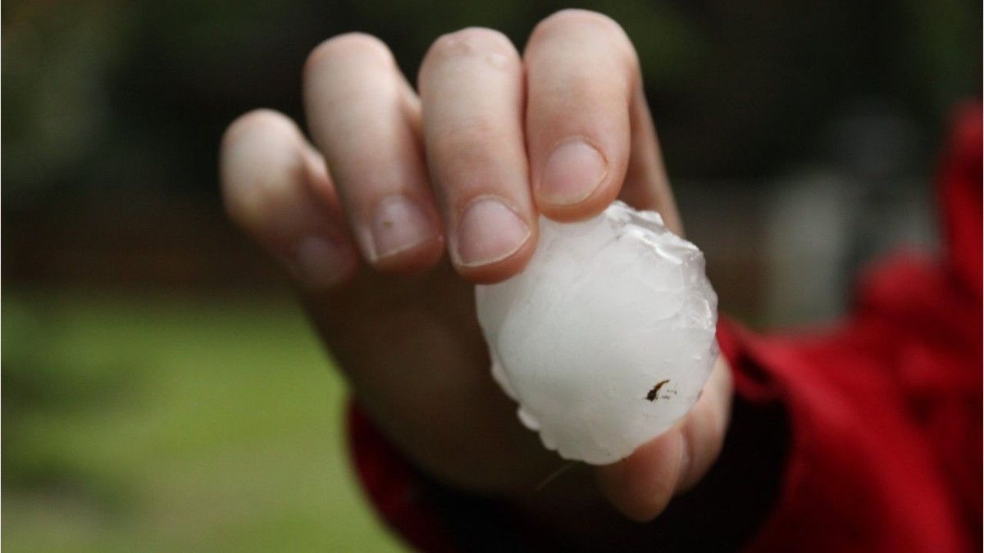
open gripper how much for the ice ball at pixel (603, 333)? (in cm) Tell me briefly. Around 3.9cm, I'd say.
